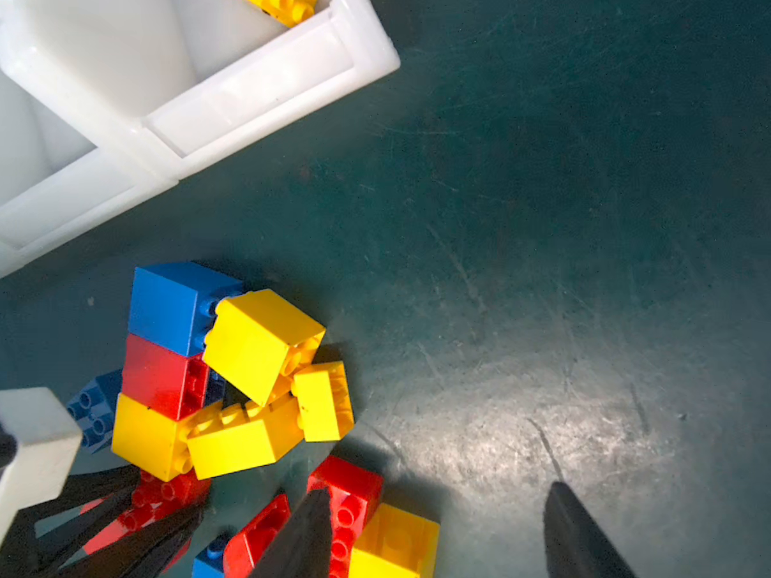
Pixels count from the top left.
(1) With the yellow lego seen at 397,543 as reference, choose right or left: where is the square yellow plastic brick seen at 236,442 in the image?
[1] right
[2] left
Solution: 2
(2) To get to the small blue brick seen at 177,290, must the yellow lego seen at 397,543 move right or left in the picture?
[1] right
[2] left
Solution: 2
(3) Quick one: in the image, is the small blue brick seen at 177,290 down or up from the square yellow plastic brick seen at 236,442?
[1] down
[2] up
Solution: 2
